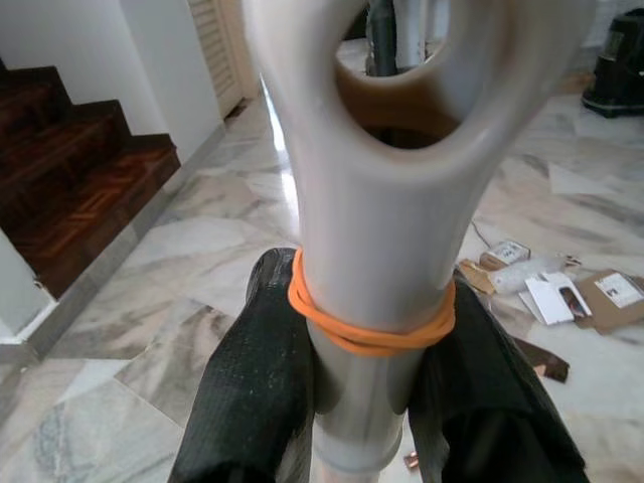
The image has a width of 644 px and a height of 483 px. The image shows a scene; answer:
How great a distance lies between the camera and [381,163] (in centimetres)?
5.6

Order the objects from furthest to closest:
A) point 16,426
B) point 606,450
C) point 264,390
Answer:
point 16,426, point 606,450, point 264,390

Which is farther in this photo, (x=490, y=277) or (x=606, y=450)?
(x=490, y=277)

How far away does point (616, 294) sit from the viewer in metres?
1.017

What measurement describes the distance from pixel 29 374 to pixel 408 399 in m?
1.368

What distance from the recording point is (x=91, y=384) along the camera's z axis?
105.7cm

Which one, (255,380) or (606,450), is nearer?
(255,380)

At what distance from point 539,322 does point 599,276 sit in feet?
0.727

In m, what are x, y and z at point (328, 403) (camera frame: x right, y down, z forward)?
(0.000, 0.030, 0.074)

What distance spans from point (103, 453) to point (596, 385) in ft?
3.572

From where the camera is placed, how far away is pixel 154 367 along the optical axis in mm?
1074

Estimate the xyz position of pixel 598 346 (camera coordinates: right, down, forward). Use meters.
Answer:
(0.634, 0.251, 0.957)

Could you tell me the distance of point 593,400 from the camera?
86.0 cm

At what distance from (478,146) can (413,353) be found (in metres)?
0.032

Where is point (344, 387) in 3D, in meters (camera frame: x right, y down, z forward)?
(0.003, 0.025, 0.069)

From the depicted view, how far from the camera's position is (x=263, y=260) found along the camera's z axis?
8.9 centimetres

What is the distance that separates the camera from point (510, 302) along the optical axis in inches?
43.12

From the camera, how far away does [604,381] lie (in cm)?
88.9

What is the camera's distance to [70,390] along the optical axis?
1050 mm

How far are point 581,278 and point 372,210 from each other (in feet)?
4.105

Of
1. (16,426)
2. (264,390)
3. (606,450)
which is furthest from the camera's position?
(16,426)

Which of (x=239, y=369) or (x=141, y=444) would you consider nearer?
(x=239, y=369)
